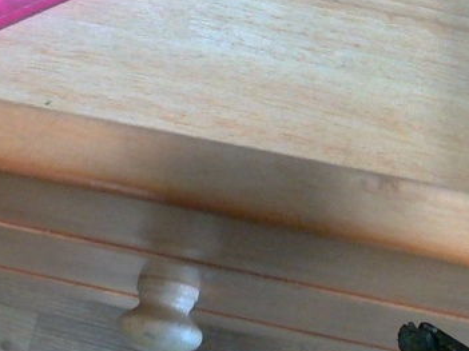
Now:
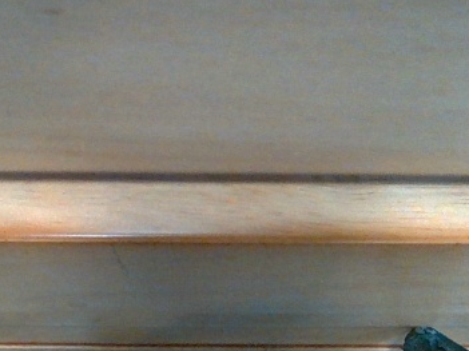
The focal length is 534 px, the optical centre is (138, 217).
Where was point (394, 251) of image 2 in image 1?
moved
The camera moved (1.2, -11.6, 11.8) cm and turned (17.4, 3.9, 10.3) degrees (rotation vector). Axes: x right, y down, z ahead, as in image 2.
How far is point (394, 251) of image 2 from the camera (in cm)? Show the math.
In image 1: it moved, so can't triangulate
Depth ~ 7.6 cm
